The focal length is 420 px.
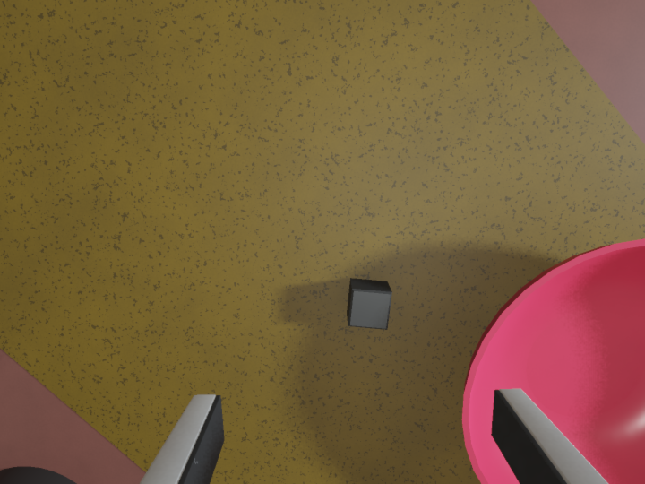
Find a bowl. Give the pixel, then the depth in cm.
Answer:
(569, 363), 23.4 cm

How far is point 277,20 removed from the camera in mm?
205

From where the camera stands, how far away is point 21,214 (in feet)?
0.745

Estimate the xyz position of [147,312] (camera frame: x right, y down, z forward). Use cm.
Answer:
(-9.8, 3.9, 23.7)

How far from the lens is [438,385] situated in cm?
24.3

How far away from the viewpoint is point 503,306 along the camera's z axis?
0.193 metres

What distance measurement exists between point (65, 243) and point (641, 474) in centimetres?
33.8

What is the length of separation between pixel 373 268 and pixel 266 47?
0.125 meters

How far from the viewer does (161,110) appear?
215 mm

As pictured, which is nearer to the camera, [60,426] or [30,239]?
[30,239]

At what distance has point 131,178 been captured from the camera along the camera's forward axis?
0.222m

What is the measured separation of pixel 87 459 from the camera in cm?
25.8

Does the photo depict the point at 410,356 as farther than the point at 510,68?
Yes

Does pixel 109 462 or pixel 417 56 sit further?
pixel 109 462

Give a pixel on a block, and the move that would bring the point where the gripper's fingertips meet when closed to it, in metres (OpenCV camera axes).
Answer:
(368, 304), offset (0.014, -0.014, 0.102)

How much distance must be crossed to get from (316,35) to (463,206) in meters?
0.114

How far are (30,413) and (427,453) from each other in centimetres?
23.9

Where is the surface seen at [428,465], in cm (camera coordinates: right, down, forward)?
(6.4, 13.4, 25.4)

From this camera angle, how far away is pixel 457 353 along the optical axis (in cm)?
23.9
